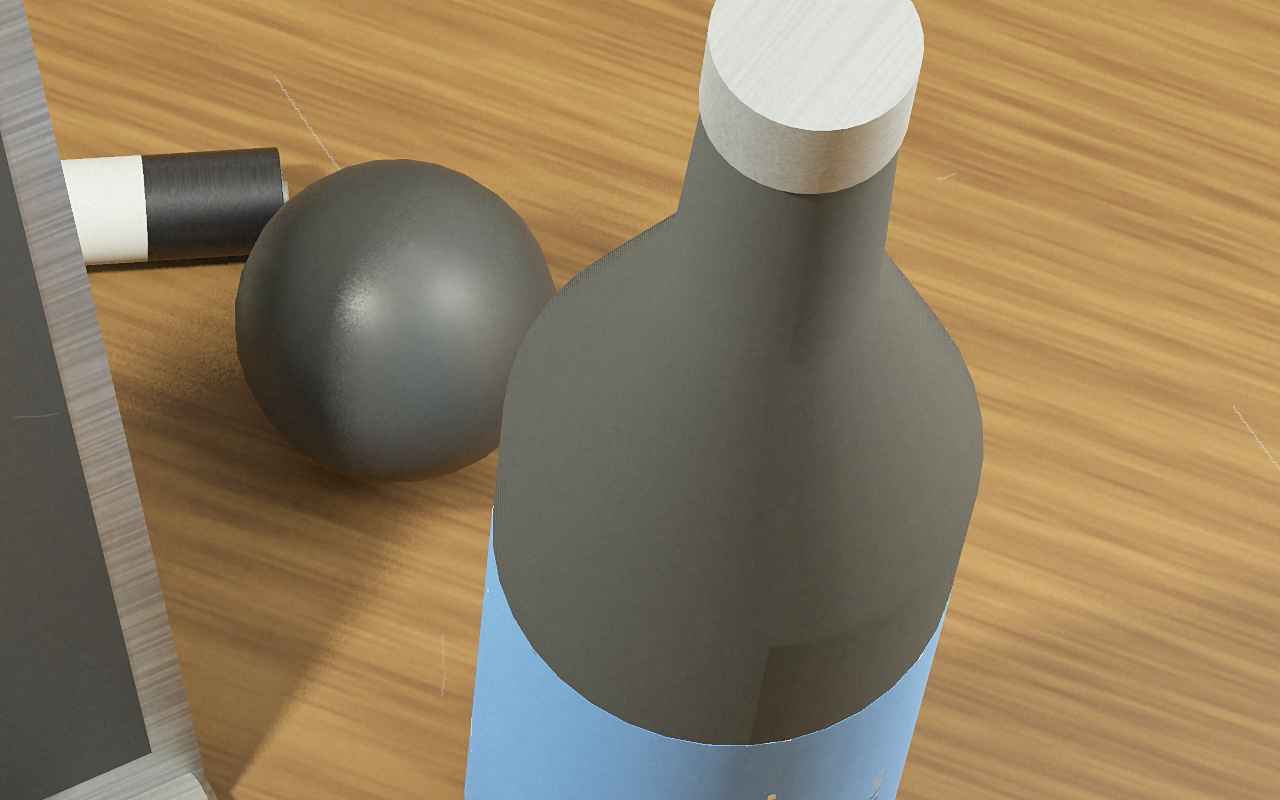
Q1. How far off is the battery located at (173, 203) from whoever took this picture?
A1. 104 centimeters

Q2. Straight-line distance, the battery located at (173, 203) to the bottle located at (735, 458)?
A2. 27 centimeters

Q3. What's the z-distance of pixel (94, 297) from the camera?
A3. 105 centimeters

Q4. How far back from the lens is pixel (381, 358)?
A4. 99 centimeters

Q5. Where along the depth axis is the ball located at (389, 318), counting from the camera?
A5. 99 centimeters

